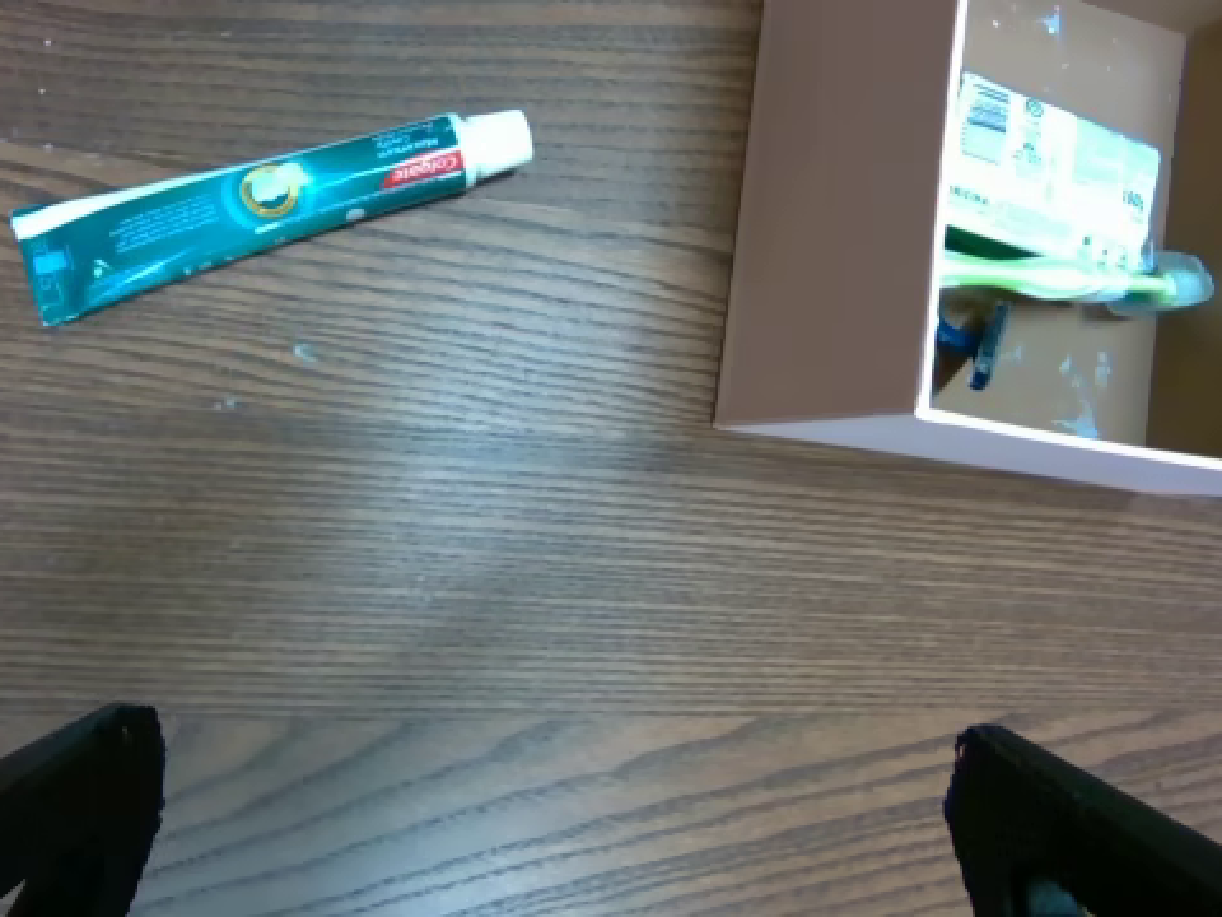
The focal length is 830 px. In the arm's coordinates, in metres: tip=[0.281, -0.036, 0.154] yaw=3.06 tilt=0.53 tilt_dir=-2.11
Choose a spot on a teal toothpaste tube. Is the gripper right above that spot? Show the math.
Teal toothpaste tube: at (115, 243)
Spot straight below the gripper: (413, 575)
Offset right in the image ≈ -0.084 m
Offset up in the image ≈ 0.094 m
Image right, in the arm's axes = (cos(yaw), sin(yaw)) = (cos(3.06), sin(3.06)) = (-0.997, 0.082)
Image up, in the arm's axes = (-sin(yaw), cos(yaw)) = (-0.082, -0.997)
Move = offset right × image right + offset up × image up = -0.084 × (-0.997, 0.082) + 0.094 × (-0.082, -0.997) = (0.076, -0.101) m
New position = tip + move = (0.281, -0.036) + (0.076, -0.101) = (0.357, -0.137) m
Length of the move = √(0.076² + (-0.101)²) = 0.126 m
Lined up (within 0.02 m)? 0.126 ≥ 0.02, so no
